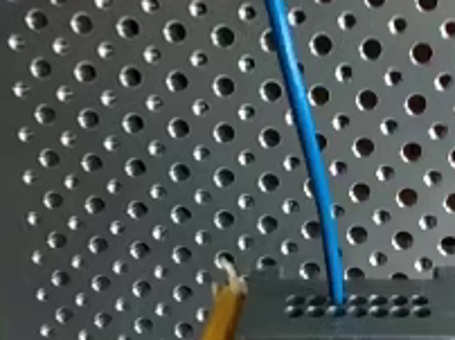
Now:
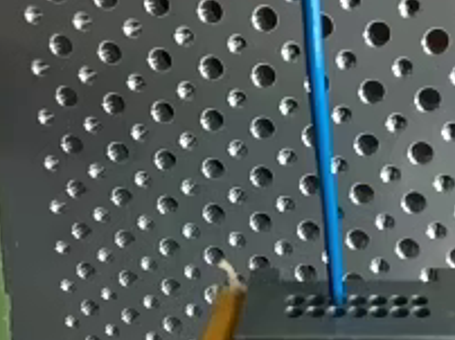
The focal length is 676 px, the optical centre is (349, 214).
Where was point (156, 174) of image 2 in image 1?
[134, 300]
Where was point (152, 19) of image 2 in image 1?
[131, 178]
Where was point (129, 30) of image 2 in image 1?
[112, 187]
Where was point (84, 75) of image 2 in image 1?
[73, 222]
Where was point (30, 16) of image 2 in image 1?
[27, 178]
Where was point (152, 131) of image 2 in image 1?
[130, 266]
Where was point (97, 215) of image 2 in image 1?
[82, 336]
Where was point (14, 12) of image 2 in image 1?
[14, 175]
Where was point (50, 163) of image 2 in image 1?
[41, 294]
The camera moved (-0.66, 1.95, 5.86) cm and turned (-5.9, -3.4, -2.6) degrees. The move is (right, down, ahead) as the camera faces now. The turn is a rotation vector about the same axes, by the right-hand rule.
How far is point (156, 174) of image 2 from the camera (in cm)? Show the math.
In image 1: (134, 300)
Lens distortion: small
Without the rotation = (134, 300) rotated by (5.9, 3.4, 2.6) degrees = (177, 220)
Disparity in y = 220 - 174 = 46 px
Pixels from centre = 220 - 214 = 6 px
Depth = (focal length * move down - pixels from centre * move ahead) / disparity = (676 * 1.95 - 6 * 5.86) / 46 = (1318.2 - 35.16) / 46 = 1283.04 / 46 = 27.9 cm
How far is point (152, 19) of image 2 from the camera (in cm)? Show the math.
In image 1: (131, 178)
Lens distortion: small
Without the rotation = (131, 178) rotated by (5.9, 3.4, 2.6) degrees = (176, 100)
Disparity in y = 100 - 19 = 81 px
Pixels from centre = 100 - 214 = -114 px
Depth = (focal length * move down - pixels from centre * move ahead) / disparity = (676 * 1.95 - (-114) * 5.86) / 81 = (1318.2 - (-668.04)) / 81 = 1986.24 / 81 = 24.5 cm
